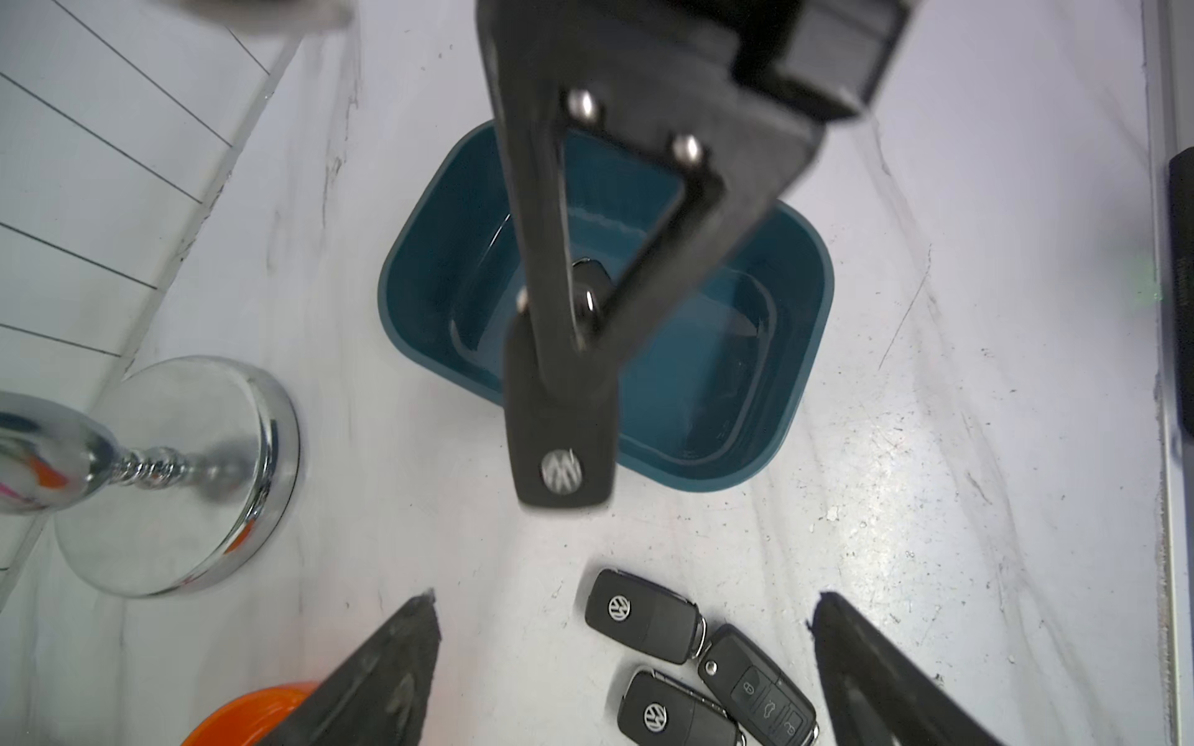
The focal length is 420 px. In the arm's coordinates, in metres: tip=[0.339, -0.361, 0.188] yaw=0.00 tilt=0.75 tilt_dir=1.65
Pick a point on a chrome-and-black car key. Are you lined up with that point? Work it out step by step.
Chrome-and-black car key: pixel (665, 716)
Going straight down, the gripper lands at: (633, 540)
Gap right in the image ≈ 0.016 m
Gap up in the image ≈ -0.082 m
Image right, in the arm's axes = (cos(yaw), sin(yaw)) = (cos(0.00), sin(0.00)) = (1.000, 0.000)
Image up, in the arm's axes = (-sin(yaw), cos(yaw)) = (0.000, 1.000)
Move = gap right × image right + gap up × image up = 0.016 × (1.000, 0.000) + (-0.082) × (0.000, 1.000) = (0.016, -0.082) m
Goal = tip + move = (0.339, -0.361) + (0.016, -0.082) = (0.355, -0.443) m
Distance to move = √(0.016² + (-0.082)²) = 0.084 m
Lined up (within 0.02 m)? 0.084 ≥ 0.02, so no
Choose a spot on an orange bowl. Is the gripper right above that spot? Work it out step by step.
Orange bowl: pixel (250, 716)
Going straight down, the gripper lands at: (633, 540)
Gap right in the image ≈ -0.201 m
Gap up in the image ≈ -0.080 m
Image right, in the arm's axes = (cos(yaw), sin(yaw)) = (cos(0.00), sin(0.00)) = (1.000, 0.000)
Image up, in the arm's axes = (-sin(yaw), cos(yaw)) = (0.000, 1.000)
Move = gap right × image right + gap up × image up = -0.201 × (1.000, 0.000) + (-0.080) × (0.000, 1.000) = (-0.201, -0.080) m
Goal = tip + move = (0.339, -0.361) + (-0.201, -0.080) = (0.138, -0.441) m
Distance to move = √((-0.201)² + (-0.080)²) = 0.216 m
Lined up (within 0.02 m)? 0.216 ≥ 0.02, so no
